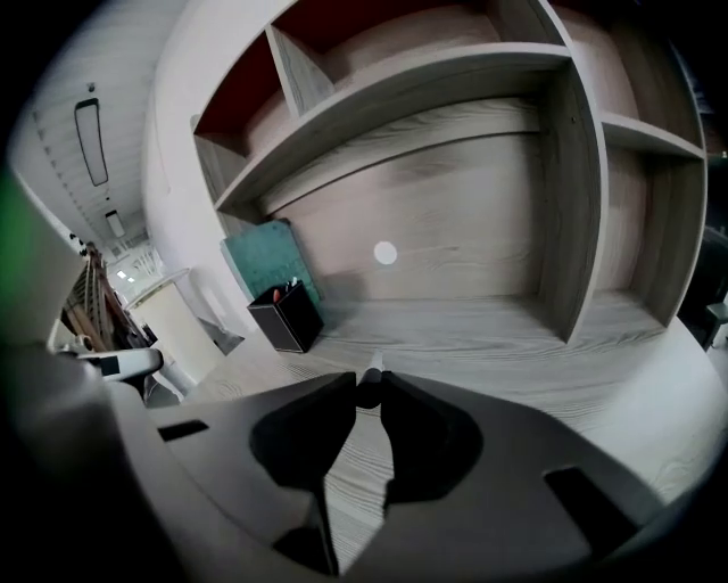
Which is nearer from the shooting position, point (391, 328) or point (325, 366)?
point (325, 366)

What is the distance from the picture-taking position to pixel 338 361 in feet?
0.912

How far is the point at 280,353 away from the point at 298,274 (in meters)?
0.205

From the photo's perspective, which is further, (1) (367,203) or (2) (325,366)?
(1) (367,203)

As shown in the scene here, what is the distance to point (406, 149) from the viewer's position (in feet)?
0.728

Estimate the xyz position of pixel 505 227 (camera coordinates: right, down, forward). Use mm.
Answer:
(227, -106, 230)

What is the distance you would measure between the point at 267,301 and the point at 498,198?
451 mm

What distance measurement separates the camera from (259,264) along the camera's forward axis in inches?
13.50

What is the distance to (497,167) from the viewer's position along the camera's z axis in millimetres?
189

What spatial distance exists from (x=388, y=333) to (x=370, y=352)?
0.051 m

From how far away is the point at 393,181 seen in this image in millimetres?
265

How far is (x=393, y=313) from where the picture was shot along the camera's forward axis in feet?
1.158

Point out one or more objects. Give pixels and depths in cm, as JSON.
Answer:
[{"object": "pen holder", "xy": [288, 314], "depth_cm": 28.7}]

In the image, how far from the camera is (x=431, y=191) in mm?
251

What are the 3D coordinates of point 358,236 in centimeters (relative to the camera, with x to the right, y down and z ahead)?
(-1.9, -11.5, 34.9)

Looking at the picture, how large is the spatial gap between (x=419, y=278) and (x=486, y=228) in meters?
0.158

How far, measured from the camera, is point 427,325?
294 millimetres

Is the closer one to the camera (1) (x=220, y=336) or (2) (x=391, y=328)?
(2) (x=391, y=328)
